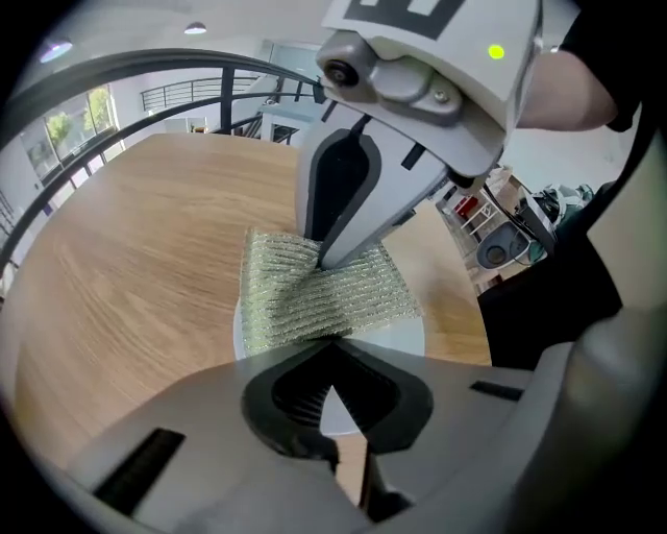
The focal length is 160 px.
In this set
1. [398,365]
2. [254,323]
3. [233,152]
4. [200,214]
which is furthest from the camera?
[233,152]

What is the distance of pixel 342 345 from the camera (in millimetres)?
99

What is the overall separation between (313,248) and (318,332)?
0.06 metres

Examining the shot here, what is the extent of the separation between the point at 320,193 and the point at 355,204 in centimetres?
3.7

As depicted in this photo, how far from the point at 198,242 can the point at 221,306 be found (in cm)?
6.9

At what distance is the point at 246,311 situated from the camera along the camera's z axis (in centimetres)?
8.8

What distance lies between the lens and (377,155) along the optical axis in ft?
0.24

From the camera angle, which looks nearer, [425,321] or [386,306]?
[386,306]

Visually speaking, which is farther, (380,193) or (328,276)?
(328,276)

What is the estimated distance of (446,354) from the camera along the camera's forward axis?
0.14 m

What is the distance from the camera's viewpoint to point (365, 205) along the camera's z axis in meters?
0.09

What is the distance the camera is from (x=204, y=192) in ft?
0.51

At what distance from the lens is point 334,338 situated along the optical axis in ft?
0.35

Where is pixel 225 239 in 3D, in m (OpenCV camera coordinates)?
(-0.098, -0.024, 0.131)

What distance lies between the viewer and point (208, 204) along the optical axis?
0.15 meters

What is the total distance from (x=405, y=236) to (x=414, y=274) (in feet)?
0.24

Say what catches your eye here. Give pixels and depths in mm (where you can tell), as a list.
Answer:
- green glittery cloth (303, 293): 102 mm
- dark railing (156, 62)
- small white plate (401, 337)

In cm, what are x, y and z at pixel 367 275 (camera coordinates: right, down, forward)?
(2.9, 0.8, 12.4)
